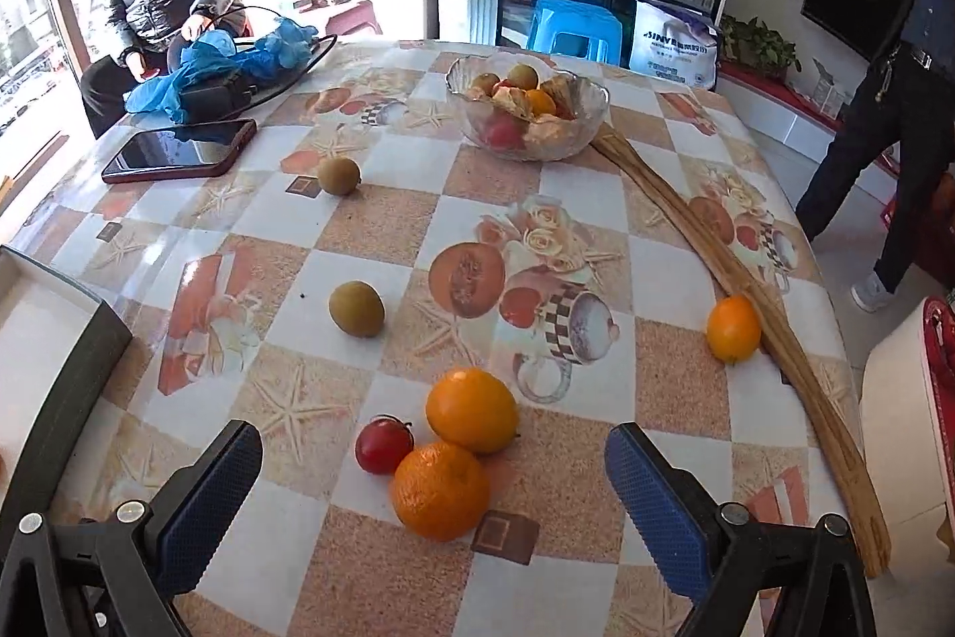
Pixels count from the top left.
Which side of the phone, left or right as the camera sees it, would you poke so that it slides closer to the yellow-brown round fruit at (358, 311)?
left

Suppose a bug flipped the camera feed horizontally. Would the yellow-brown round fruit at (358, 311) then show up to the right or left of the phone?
left

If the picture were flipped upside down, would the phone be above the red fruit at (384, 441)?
no

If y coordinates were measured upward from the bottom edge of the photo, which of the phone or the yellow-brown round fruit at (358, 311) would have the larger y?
the phone

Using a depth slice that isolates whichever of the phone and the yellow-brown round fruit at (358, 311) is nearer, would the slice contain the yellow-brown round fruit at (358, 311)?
yes

